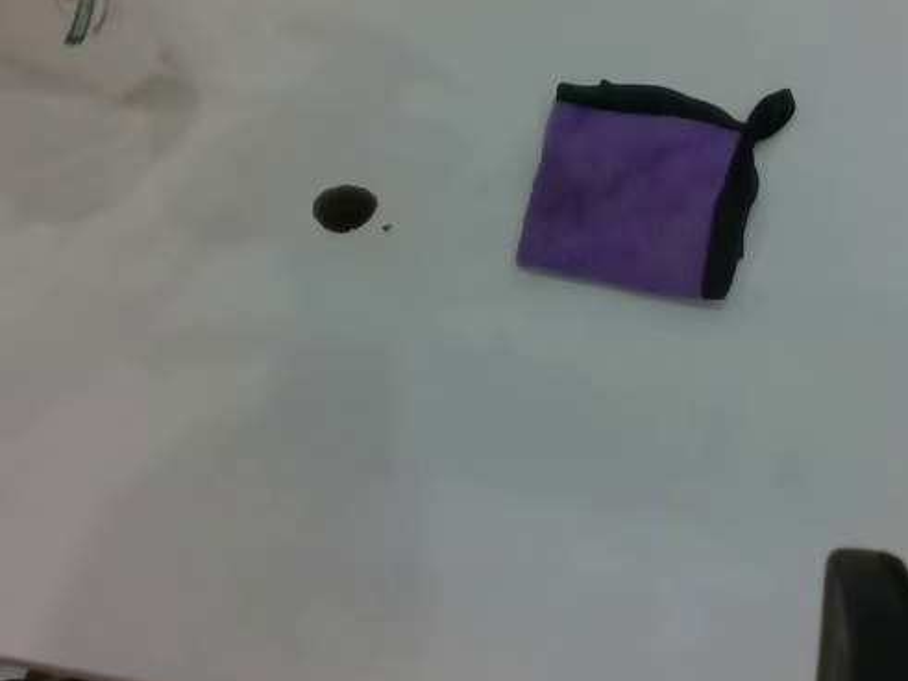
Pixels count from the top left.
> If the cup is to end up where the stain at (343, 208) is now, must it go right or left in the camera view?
right
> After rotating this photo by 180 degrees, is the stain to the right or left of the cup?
left
